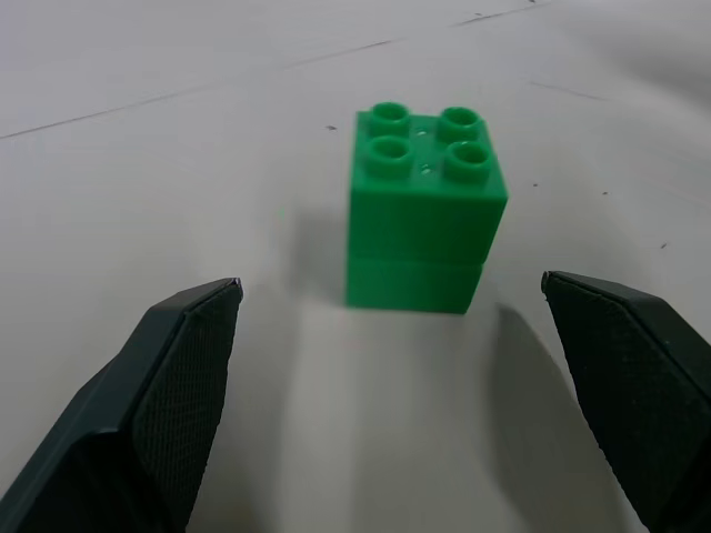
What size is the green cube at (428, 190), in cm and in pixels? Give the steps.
True span ≈ 5.0 cm
Opposite edges: (420, 312), (433, 115)
Span in the image = √((433 - 420)² + (312 - 115)²) = 197 px
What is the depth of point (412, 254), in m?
0.10
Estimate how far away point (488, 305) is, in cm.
11.6
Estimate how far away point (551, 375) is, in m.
0.10
